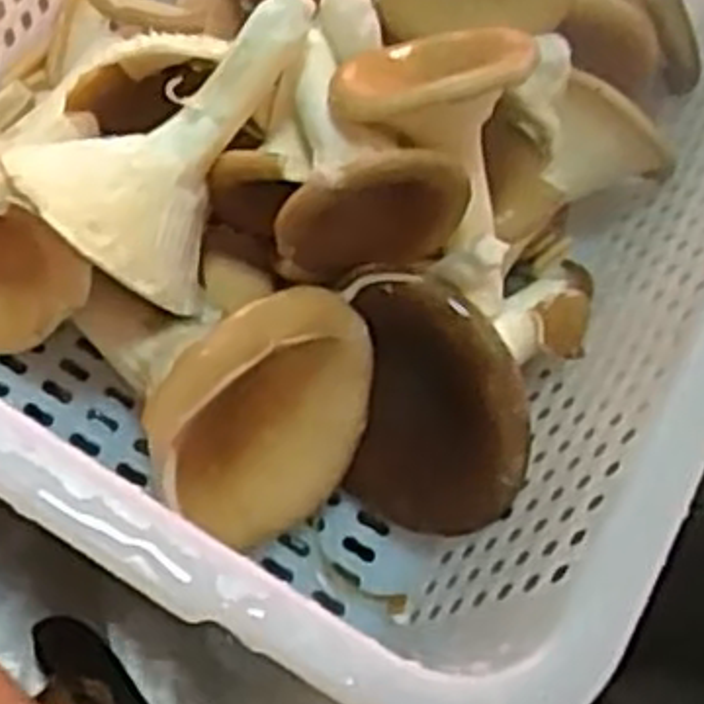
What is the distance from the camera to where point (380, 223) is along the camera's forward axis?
37.1 cm

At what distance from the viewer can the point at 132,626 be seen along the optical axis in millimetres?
640

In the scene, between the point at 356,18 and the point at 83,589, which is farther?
the point at 83,589

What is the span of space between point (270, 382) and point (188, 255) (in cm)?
4.6

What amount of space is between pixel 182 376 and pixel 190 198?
0.221ft

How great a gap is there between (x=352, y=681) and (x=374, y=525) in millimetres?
133

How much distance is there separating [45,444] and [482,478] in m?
0.14

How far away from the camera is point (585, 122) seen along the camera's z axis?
0.43 m

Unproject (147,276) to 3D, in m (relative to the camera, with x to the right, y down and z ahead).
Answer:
(-0.060, -0.022, 0.361)

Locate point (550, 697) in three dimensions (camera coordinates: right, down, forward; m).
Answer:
(0.041, 0.073, 0.283)

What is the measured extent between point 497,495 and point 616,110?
145 millimetres

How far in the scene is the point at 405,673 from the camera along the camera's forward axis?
0.921 ft

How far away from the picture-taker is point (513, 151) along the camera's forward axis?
40.8 centimetres

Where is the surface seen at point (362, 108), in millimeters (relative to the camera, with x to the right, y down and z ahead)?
(3, -71, 358)

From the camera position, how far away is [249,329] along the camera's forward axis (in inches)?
13.51

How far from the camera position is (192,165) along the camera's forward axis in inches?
14.65

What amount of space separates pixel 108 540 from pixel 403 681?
7.2cm

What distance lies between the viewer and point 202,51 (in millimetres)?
387

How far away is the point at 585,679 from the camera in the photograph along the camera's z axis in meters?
0.29
